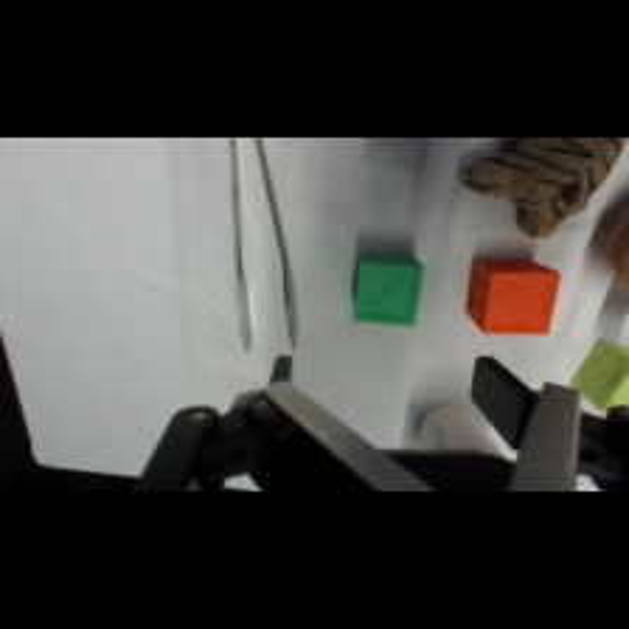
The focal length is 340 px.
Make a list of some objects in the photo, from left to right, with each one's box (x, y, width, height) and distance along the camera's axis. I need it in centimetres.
green cube block: [354, 253, 70, 73], 29.8 cm
white cylinder: [418, 404, 85, 54], 35.7 cm
tiger plush toy: [466, 138, 160, 101], 23.9 cm
orange cube block: [466, 261, 96, 73], 28.9 cm
green cube block: [573, 340, 56, 73], 32.6 cm

